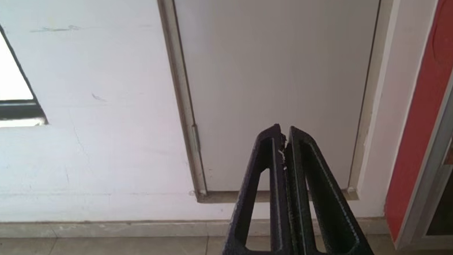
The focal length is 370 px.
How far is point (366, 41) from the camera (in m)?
0.963
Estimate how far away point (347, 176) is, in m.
1.278
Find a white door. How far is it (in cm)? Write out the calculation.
Location: (272, 58)
Edge pixels: (185, 66), (367, 66)
Apparent size = 367 - 185 = 182 px
True size ≈ 49.4 cm
Distance from the camera = focal length * true size / apparent size = 370 * 49.4 / 182 = 100.4 cm
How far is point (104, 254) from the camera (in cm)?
139.9
